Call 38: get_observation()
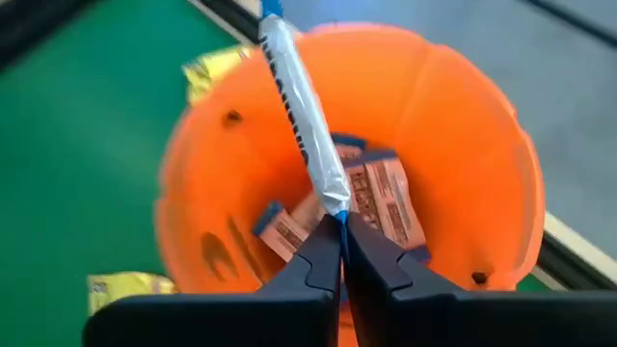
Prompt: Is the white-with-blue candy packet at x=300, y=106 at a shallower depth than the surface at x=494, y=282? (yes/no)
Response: Yes.

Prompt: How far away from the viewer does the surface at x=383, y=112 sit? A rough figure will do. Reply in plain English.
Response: Looks like 240 mm.

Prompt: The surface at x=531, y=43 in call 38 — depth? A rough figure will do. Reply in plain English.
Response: The camera is 1341 mm from the surface at x=531, y=43 in call 38.

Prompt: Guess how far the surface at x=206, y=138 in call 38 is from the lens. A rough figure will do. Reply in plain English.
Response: That's 176 mm.

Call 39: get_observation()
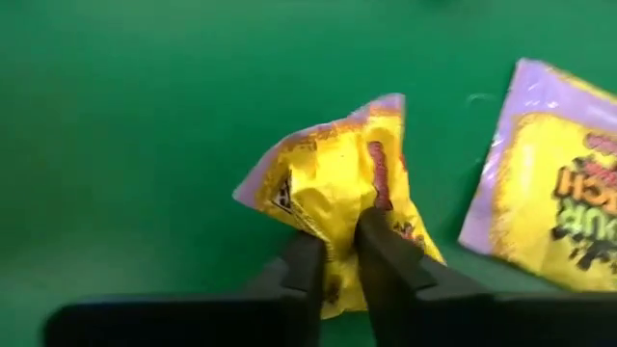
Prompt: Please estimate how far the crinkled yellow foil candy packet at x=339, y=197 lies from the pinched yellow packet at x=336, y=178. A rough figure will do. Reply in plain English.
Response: About 5 mm, straight-line.

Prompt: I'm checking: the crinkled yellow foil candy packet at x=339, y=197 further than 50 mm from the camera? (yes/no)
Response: Yes.

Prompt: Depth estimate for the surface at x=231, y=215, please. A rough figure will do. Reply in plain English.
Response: That's 113 mm.

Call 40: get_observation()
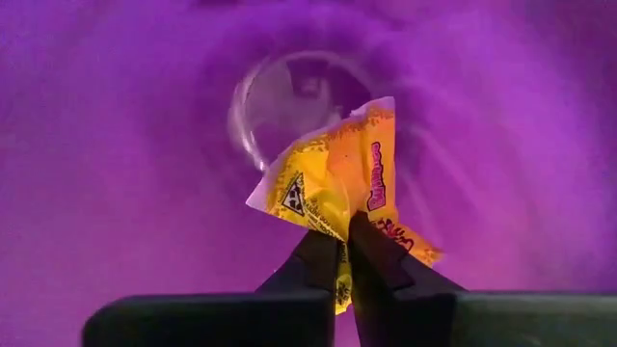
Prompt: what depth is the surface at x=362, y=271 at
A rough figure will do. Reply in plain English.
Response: Somewhere near 76 mm.

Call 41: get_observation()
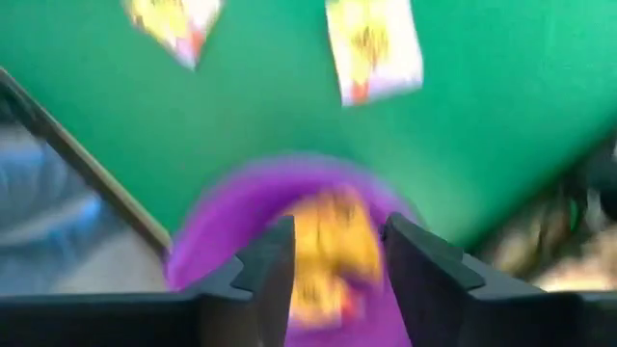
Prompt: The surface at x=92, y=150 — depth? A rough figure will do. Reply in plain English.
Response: 331 mm, roughly.

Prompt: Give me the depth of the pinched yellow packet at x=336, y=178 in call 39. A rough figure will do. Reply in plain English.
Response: The pinched yellow packet at x=336, y=178 in call 39 sits about 90 mm away.

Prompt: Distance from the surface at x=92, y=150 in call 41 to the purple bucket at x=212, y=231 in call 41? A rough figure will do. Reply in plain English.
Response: approx 207 mm

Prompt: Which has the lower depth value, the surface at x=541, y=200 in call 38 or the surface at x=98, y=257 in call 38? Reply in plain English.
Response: The surface at x=541, y=200 in call 38, it seems.

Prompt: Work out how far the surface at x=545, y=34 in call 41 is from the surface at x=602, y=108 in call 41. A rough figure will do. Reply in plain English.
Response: 90 mm or so.

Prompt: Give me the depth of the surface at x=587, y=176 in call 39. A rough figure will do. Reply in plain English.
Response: About 113 mm.

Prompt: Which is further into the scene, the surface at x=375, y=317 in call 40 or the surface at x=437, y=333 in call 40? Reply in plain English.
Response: My answer is the surface at x=375, y=317 in call 40.

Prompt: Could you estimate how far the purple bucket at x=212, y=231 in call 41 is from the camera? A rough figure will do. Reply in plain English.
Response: 224 mm from the camera.

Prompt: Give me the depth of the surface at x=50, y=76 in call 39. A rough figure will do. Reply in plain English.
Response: Maybe 117 mm.

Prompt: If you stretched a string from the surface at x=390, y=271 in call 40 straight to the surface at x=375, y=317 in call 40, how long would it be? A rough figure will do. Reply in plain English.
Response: ~12 mm

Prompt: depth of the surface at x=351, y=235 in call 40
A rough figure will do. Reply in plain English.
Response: Looks like 86 mm.

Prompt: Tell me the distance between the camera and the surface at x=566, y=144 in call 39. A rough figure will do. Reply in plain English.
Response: Somewhere near 116 mm.

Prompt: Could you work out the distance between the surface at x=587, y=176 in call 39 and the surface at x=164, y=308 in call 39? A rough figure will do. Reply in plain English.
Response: 141 mm

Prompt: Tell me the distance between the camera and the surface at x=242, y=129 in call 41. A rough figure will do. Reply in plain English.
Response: Approximately 318 mm.

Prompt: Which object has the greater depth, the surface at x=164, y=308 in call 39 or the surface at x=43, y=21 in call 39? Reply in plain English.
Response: The farther one is the surface at x=43, y=21 in call 39.

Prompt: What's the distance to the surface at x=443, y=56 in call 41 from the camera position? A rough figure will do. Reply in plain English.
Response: The surface at x=443, y=56 in call 41 sits about 295 mm away.

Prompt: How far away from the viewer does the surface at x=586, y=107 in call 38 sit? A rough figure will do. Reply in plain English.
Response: Somewhere near 1229 mm.

